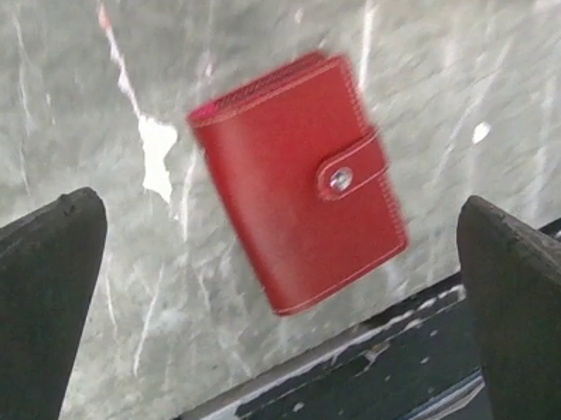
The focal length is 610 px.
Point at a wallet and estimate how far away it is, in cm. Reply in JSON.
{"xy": [283, 133], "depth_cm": 26.7}
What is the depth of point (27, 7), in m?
0.240
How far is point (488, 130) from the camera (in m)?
0.341
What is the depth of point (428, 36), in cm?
31.7
